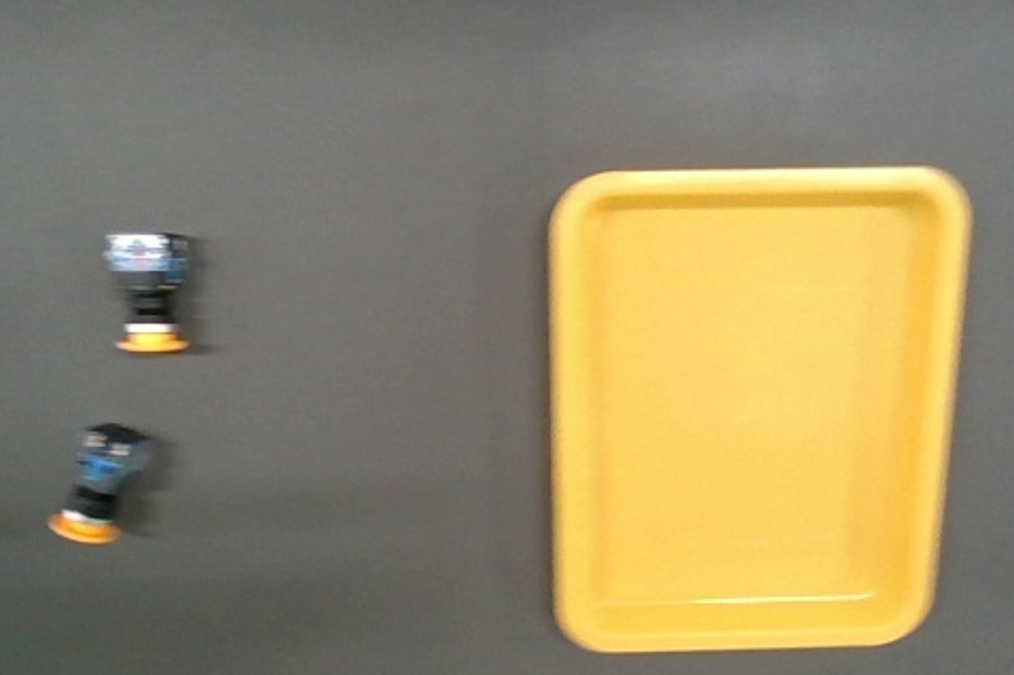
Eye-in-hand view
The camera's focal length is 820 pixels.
The yellow tray is roughly 273 millimeters across.
